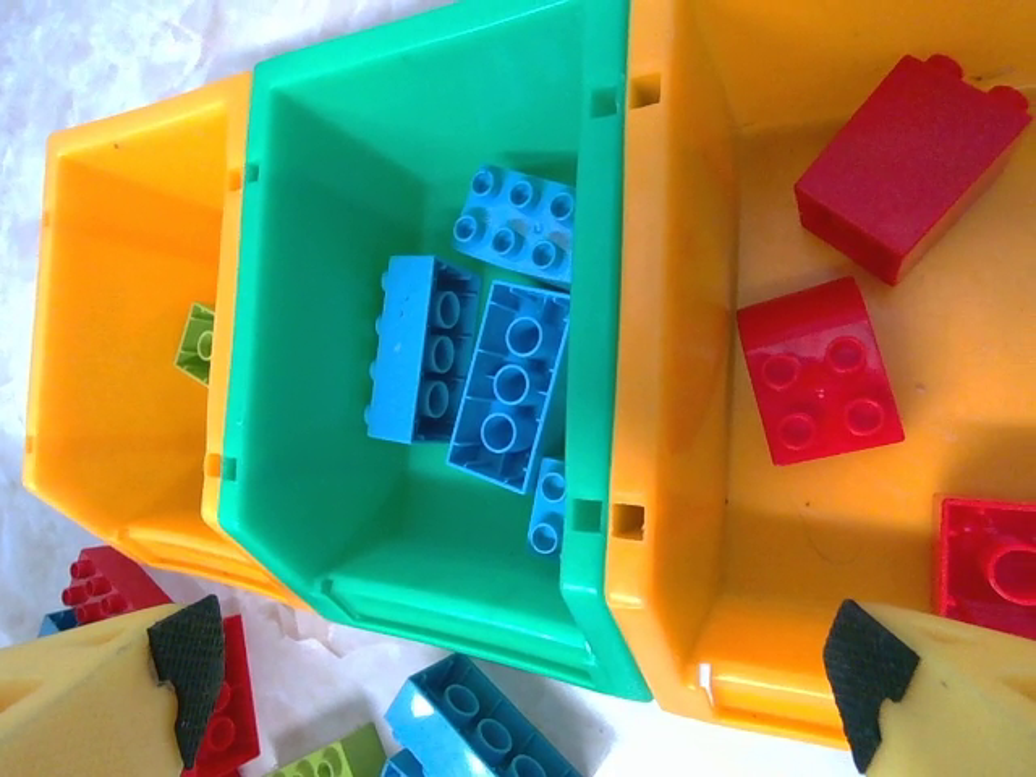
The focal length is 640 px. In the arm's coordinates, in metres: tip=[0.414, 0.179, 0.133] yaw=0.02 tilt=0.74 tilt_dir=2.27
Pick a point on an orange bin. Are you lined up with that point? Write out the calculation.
Orange bin: pixel (141, 190)
Going straight down, the gripper lands at: (619, 588)
Offset right in the picture ≈ -0.221 m
Offset up in the picture ≈ 0.142 m
Picture right, in the arm's axes = (cos(yaw), sin(yaw)) = (cos(0.02), sin(0.02)) = (1.000, 0.020)
Picture up, in the arm's axes = (-sin(yaw), cos(yaw)) = (-0.020, 1.000)
Move = offset right × picture right + offset up × picture up = -0.221 × (1.000, 0.020) + 0.142 × (-0.020, 1.000) = (-0.224, 0.138) m
New position = tip + move = (0.414, 0.179) + (-0.224, 0.138) = (0.190, 0.317) m
Distance to move = √((-0.224)² + 0.138²) = 0.263 m
Lined up (within 0.02 m)? 0.263 ≥ 0.02, so no
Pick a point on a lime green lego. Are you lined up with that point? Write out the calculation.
Lime green lego: pixel (365, 745)
Going straight down, the gripper lands at: (619, 588)
Offset right in the picture ≈ -0.136 m
Offset up in the picture ≈ -0.085 m
Picture right, in the arm's axes = (cos(yaw), sin(yaw)) = (cos(0.02), sin(0.02)) = (1.000, 0.020)
Picture up, in the arm's axes = (-sin(yaw), cos(yaw)) = (-0.020, 1.000)
Move = offset right × picture right + offset up × picture up = -0.136 × (1.000, 0.020) + (-0.085) × (-0.020, 1.000) = (-0.134, -0.088) m
New position = tip + move = (0.414, 0.179) + (-0.134, -0.088) = (0.280, 0.091) m
Distance to move = √((-0.134)² + (-0.088)²) = 0.160 m
Lined up (within 0.02 m)? 0.160 ≥ 0.02, so no
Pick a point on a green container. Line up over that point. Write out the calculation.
Green container: pixel (376, 125)
Going straight down, the gripper lands at: (619, 588)
Offset right in the picture ≈ -0.088 m
Offset up in the picture ≈ 0.135 m
Picture right, in the arm's axes = (cos(yaw), sin(yaw)) = (cos(0.02), sin(0.02)) = (1.000, 0.020)
Picture up, in the arm's axes = (-sin(yaw), cos(yaw)) = (-0.020, 1.000)
Move = offset right × picture right + offset up × picture up = -0.088 × (1.000, 0.020) + 0.135 × (-0.020, 1.000) = (-0.091, 0.133) m
New position = tip + move = (0.414, 0.179) + (-0.091, 0.133) = (0.323, 0.312) m
Distance to move = √((-0.091)² + 0.133²) = 0.161 m
Lined up before moving (within 0.02 m)? 0.161 ≥ 0.02, so no
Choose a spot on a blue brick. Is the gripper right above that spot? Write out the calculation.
Blue brick: pixel (429, 314)
Going straight down, the gripper lands at: (619, 588)
Offset right in the picture ≈ -0.082 m
Offset up in the picture ≈ 0.075 m
Picture right, in the arm's axes = (cos(yaw), sin(yaw)) = (cos(0.02), sin(0.02)) = (1.000, 0.020)
Picture up, in the arm's axes = (-sin(yaw), cos(yaw)) = (-0.020, 1.000)
Move = offset right × picture right + offset up × picture up = -0.082 × (1.000, 0.020) + 0.075 × (-0.020, 1.000) = (-0.084, 0.073) m
New position = tip + move = (0.414, 0.179) + (-0.084, 0.073) = (0.330, 0.252) m
Distance to move = √((-0.084)² + 0.073²) = 0.111 m
Lined up (within 0.02 m)? 0.111 ≥ 0.02, so no
